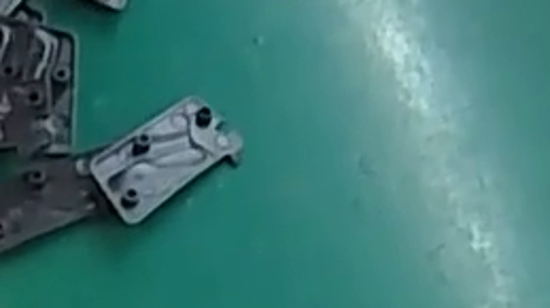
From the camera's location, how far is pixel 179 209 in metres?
0.25

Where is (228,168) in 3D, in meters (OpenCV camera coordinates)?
(-0.010, 0.003, 0.255)

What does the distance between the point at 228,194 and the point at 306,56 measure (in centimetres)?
4.3

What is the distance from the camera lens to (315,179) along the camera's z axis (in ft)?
0.83

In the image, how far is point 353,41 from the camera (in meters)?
0.28

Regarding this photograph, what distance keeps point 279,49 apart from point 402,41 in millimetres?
29

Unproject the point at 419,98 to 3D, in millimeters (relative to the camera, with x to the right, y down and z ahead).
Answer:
(32, -12, 270)

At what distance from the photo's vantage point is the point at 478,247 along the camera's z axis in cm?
24.7

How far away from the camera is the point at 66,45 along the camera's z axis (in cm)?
26.8

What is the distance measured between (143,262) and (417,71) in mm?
79

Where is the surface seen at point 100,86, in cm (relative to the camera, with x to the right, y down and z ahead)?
(-3.8, -1.5, 26.7)

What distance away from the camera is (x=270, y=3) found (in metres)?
0.28

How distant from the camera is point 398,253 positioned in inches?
9.68

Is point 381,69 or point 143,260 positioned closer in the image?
point 143,260

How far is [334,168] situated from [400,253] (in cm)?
2.4

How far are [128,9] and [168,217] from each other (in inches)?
2.34

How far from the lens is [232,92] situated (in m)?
0.27

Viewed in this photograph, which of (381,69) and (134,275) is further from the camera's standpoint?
(381,69)

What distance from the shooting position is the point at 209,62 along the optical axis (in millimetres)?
272

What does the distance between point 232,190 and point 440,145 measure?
0.05m

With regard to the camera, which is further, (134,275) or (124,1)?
(124,1)
